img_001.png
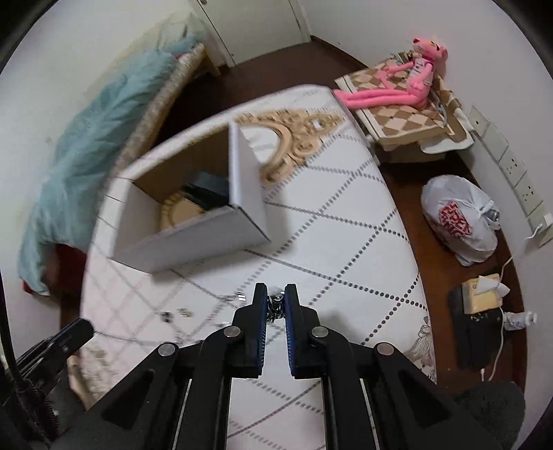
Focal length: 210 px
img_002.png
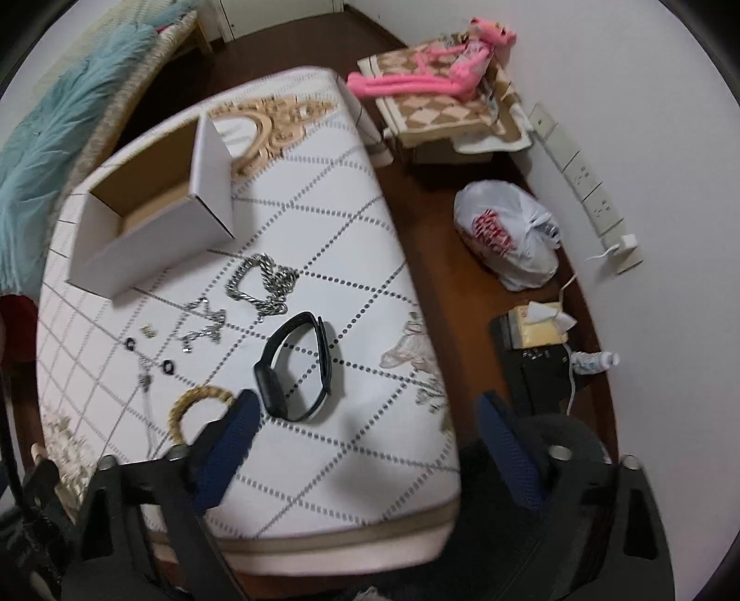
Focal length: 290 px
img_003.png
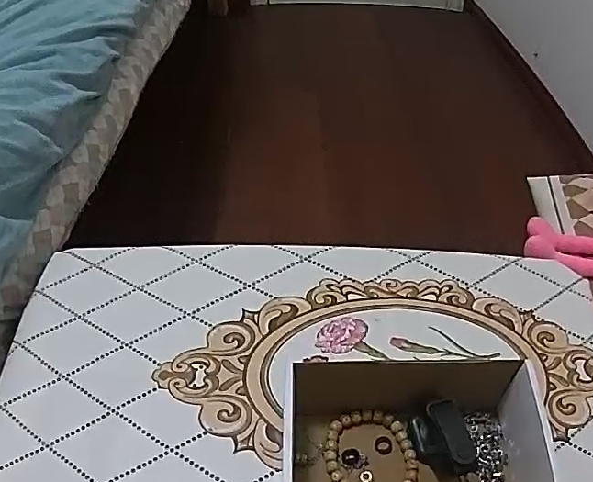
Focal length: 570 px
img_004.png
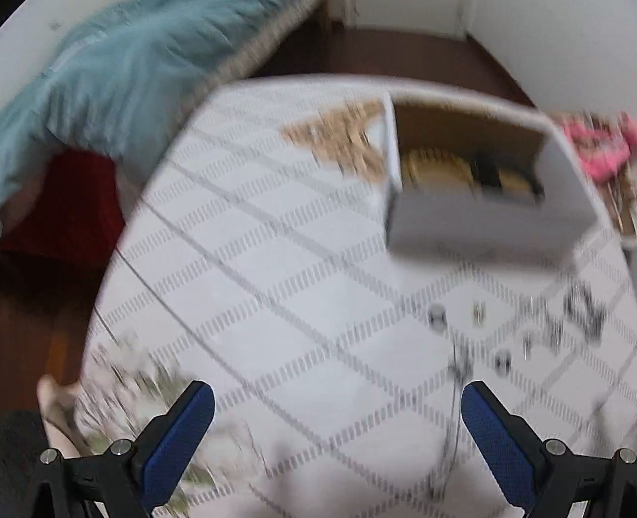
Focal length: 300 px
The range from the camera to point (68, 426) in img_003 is 0.418 m.
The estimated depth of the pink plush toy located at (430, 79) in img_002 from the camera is 0.563 m.
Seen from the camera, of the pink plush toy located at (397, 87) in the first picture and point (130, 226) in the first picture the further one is the pink plush toy located at (397, 87) in the first picture.
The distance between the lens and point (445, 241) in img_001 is 0.466 m.
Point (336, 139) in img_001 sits 0.243 m from the camera.
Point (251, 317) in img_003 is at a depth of 0.504 m.
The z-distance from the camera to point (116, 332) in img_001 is 0.237 m.
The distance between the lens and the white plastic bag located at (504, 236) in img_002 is 0.511 m.
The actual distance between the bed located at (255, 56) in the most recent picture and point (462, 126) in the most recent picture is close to 0.560 m.
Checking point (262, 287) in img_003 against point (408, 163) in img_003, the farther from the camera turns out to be point (408, 163) in img_003.
